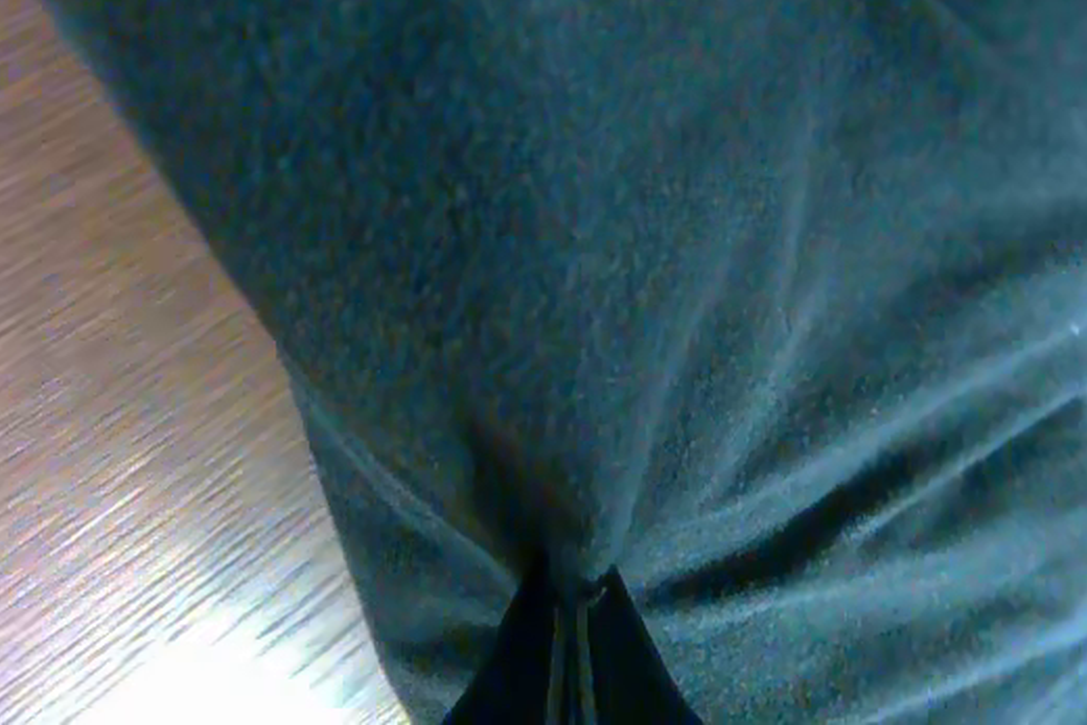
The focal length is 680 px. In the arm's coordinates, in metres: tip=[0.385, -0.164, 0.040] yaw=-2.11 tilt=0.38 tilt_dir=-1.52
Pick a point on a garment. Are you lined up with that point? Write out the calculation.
Garment: pixel (732, 258)
Going straight down, the gripper lands at: (506, 468)
Gap right in the image ≈ 0.048 m
Gap up in the image ≈ 0.040 m
Image right, in the arm's axes = (cos(yaw), sin(yaw)) = (cos(-2.11), sin(-2.11)) = (-0.513, -0.858)
Image up, in the arm's axes = (-sin(yaw), cos(yaw)) = (0.858, -0.513)
Move = gap right · image right + gap up · image up = 0.048 · (-0.513, -0.858) + 0.040 · (0.858, -0.513) = (0.010, -0.062) m
Target = tip + move = (0.385, -0.164) + (0.010, -0.062) = (0.395, -0.226) m
Distance to move = √(0.010² + (-0.062)²) = 0.063 m
Lined up (within 0.02 m)? 0.063 ≥ 0.02, so no
